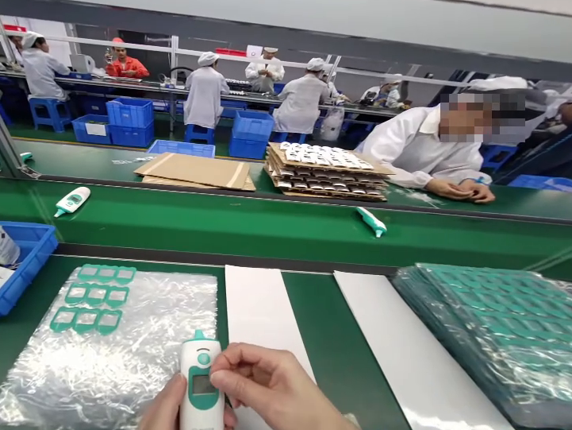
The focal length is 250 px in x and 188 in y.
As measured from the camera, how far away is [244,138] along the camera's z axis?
2860 millimetres

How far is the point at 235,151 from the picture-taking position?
9.804 ft

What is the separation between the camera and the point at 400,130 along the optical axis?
1.23 m

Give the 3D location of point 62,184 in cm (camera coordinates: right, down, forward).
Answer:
(-66.4, -12.9, 59.6)

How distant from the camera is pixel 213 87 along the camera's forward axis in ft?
8.94

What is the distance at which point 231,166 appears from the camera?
921 mm

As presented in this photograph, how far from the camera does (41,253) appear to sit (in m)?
0.32

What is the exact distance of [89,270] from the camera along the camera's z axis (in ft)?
1.07

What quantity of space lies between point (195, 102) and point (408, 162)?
256.2cm

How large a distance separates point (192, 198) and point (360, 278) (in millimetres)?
466

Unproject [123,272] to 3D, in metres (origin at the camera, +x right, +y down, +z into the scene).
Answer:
(-0.263, 0.129, 0.351)

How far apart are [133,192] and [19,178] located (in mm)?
363

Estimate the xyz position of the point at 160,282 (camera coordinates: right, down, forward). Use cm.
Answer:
(-20.1, 14.8, 36.4)

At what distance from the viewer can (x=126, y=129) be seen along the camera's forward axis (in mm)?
2433

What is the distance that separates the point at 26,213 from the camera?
667 mm

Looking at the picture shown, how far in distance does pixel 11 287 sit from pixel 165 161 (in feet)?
2.20
